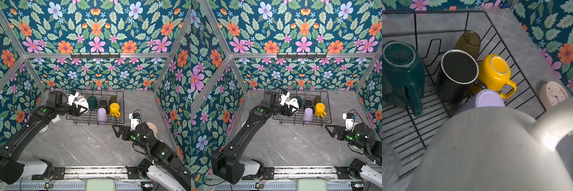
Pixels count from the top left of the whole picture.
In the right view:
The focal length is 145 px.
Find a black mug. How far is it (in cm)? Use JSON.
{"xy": [456, 73], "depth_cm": 29.3}
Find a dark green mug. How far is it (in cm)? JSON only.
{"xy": [399, 68], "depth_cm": 23.4}
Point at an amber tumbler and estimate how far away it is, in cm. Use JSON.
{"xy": [468, 40], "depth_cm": 36.8}
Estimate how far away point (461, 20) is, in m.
0.539
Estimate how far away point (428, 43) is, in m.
0.436
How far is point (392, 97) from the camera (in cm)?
28.9
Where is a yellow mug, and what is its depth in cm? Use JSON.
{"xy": [495, 71], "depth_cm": 34.1}
